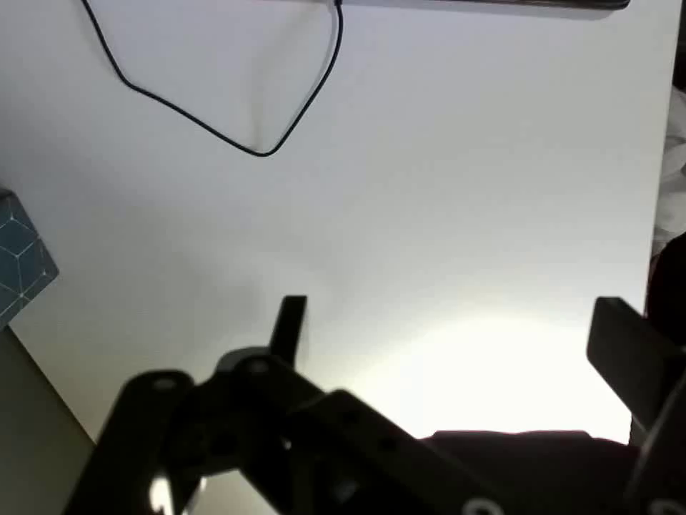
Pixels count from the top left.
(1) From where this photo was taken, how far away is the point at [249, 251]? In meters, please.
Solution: Approximately 0.594 m.
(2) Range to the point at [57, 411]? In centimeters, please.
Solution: It's about 78.3 cm away.
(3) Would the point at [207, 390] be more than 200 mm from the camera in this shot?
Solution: no
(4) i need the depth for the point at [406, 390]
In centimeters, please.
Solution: Looks like 69.5 cm.
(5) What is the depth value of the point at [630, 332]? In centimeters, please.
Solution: It's roughly 13.6 cm from the lens.
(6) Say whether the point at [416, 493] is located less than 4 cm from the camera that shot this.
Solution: no
